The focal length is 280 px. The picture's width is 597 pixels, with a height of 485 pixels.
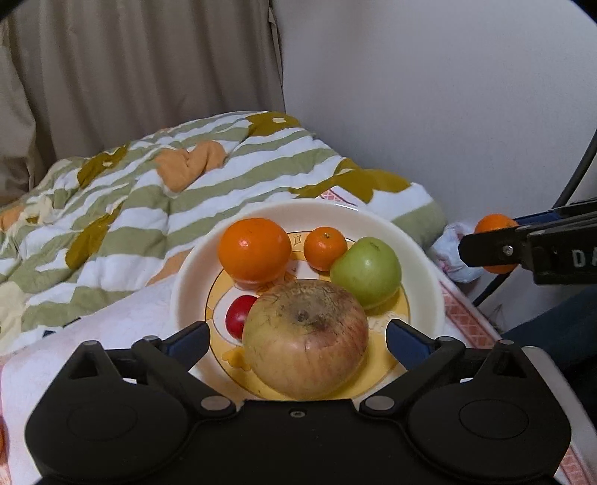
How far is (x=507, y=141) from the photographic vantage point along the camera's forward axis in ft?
1.415

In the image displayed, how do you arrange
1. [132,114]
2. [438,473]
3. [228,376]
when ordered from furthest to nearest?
1. [132,114]
2. [228,376]
3. [438,473]

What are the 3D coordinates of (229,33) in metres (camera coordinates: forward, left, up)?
(0.901, 0.303, 1.001)

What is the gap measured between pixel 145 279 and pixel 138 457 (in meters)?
0.501

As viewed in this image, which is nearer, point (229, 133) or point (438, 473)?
point (438, 473)

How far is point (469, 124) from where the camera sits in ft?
1.637

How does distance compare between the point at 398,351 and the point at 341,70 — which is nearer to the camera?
the point at 398,351

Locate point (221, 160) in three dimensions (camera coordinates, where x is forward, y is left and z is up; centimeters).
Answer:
(73.7, 21.7, 28.2)

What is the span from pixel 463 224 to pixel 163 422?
763 mm

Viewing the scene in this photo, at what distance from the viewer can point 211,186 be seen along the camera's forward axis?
675 millimetres

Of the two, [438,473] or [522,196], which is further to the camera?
[522,196]

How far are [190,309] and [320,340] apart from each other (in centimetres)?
11.2

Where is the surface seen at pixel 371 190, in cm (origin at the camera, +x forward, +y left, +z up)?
(46.6, -12.7, 12.1)

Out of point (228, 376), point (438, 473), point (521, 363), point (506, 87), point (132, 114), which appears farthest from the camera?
point (132, 114)

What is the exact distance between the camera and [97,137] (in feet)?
3.061

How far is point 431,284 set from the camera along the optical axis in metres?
0.195

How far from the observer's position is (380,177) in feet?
1.598

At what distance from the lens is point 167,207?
619 millimetres

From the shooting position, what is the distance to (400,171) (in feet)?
2.526

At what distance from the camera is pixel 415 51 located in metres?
0.504

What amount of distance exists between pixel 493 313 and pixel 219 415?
837 millimetres

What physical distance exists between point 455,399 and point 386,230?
196 millimetres

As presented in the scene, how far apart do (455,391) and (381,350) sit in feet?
0.441
